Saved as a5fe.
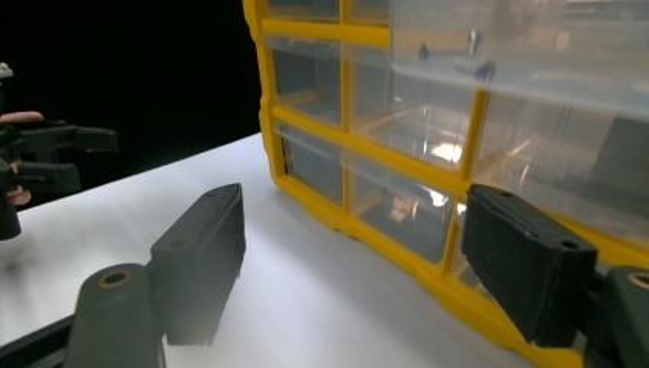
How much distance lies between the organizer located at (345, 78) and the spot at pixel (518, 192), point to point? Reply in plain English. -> From the organizer located at (345, 78) to the spot at pixel (518, 192) it is 16.3 centimetres.
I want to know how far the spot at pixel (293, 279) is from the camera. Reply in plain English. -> The spot at pixel (293, 279) is at a depth of 32.3 centimetres.
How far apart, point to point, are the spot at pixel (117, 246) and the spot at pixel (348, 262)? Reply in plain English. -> The distance from the spot at pixel (117, 246) to the spot at pixel (348, 262) is 26.0 centimetres.
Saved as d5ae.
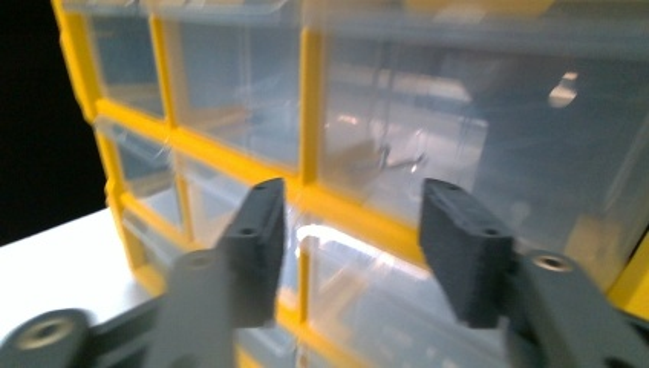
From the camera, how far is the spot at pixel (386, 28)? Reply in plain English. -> From the viewpoint of this photo, the spot at pixel (386, 28) is 11.3 centimetres away.
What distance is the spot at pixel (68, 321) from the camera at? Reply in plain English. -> The spot at pixel (68, 321) lies at roughly 5.6 centimetres from the camera.
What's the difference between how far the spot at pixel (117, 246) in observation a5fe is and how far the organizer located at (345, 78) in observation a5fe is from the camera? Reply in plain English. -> From the viewpoint, the spot at pixel (117, 246) in observation a5fe is farther than the organizer located at (345, 78) in observation a5fe by approximately 8.3 centimetres.
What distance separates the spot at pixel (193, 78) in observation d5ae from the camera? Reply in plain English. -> The distance from the camera to the spot at pixel (193, 78) in observation d5ae is 20.0 centimetres.
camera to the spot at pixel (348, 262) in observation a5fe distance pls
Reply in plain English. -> The spot at pixel (348, 262) in observation a5fe lies at roughly 33.8 centimetres from the camera.
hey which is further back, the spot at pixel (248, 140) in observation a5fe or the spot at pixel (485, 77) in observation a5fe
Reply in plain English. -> Measured from the camera, the farther of the spot at pixel (248, 140) in observation a5fe and the spot at pixel (485, 77) in observation a5fe is the spot at pixel (248, 140) in observation a5fe.
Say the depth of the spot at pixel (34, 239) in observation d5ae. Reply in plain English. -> Along the camera's viewing axis, the spot at pixel (34, 239) in observation d5ae is 44.9 centimetres out.
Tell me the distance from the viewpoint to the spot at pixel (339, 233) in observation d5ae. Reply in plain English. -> The estimated depth of the spot at pixel (339, 233) in observation d5ae from the camera is 16.1 centimetres.
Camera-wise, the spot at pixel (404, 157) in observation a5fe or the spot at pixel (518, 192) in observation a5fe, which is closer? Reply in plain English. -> From the camera's viewpoint, the closer of the spot at pixel (404, 157) in observation a5fe and the spot at pixel (518, 192) in observation a5fe is the spot at pixel (518, 192) in observation a5fe.
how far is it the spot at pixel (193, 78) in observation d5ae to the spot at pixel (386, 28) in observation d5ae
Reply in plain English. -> The spot at pixel (193, 78) in observation d5ae and the spot at pixel (386, 28) in observation d5ae sit about 13.3 centimetres from each other.
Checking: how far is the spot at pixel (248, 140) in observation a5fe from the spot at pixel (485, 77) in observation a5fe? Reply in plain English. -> The real-world distance between the spot at pixel (248, 140) in observation a5fe and the spot at pixel (485, 77) in observation a5fe is approximately 47.4 centimetres.
